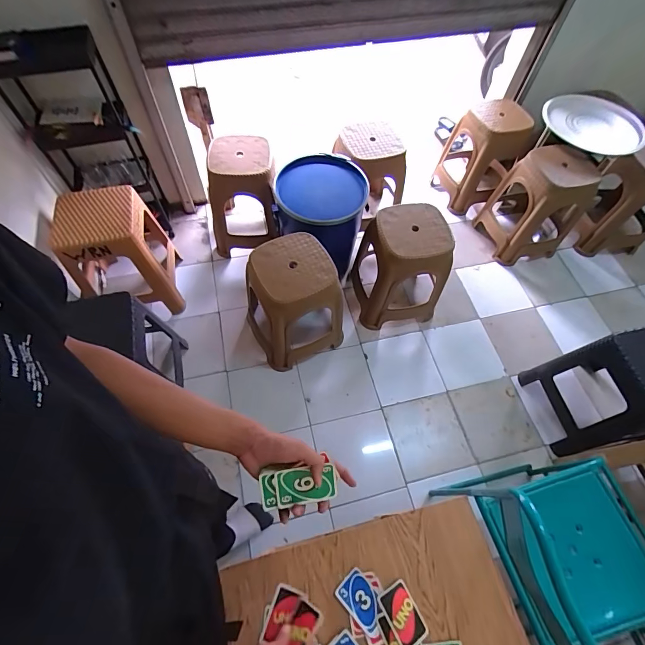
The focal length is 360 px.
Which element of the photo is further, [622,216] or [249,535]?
[622,216]

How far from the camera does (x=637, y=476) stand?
53.62 inches

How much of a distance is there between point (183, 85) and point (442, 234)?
1338 millimetres

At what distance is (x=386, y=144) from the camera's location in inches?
62.37

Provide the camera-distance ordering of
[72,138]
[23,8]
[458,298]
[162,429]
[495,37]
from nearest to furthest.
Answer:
[162,429] → [23,8] → [72,138] → [458,298] → [495,37]

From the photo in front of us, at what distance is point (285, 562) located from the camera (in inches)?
24.63

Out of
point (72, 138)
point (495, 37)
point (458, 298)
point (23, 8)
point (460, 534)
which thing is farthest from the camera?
point (495, 37)

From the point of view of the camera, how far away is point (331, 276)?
1.220 meters

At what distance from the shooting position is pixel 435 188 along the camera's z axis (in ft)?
7.389

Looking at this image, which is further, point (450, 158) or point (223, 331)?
point (450, 158)

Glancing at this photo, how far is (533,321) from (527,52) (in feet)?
4.329

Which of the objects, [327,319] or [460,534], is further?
[327,319]

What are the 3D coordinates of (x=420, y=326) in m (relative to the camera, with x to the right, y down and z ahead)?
(0.449, 0.020, 1.640)

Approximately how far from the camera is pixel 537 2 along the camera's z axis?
154.3cm

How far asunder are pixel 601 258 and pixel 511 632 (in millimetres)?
1985

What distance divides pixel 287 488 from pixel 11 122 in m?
1.559

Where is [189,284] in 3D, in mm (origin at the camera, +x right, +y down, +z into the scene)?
(-653, -189, 1746)

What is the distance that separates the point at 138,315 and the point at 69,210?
22.62 inches

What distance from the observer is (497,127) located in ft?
5.778

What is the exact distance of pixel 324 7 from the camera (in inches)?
57.07

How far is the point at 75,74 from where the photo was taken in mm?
1223

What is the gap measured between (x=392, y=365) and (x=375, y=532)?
95.1 cm

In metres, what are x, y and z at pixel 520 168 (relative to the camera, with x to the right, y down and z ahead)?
(0.958, -0.747, 1.721)
